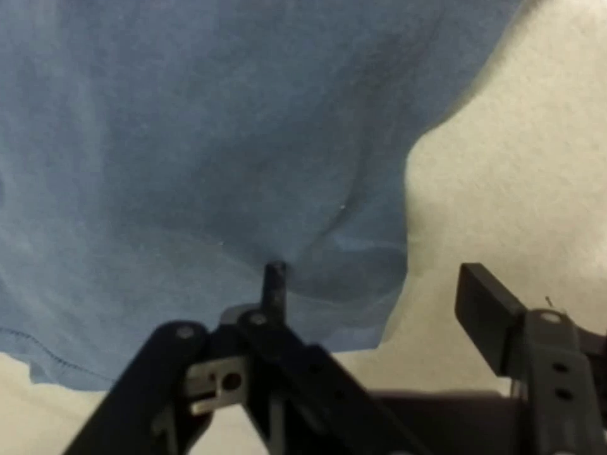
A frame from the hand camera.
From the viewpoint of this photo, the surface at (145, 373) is 10 cm away.
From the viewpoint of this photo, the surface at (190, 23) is 14 cm away.
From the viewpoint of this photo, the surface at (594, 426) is 8 cm away.
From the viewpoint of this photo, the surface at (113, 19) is 15 cm away.
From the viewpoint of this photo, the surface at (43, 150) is 17 cm away.
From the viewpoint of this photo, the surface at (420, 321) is 21 cm away.
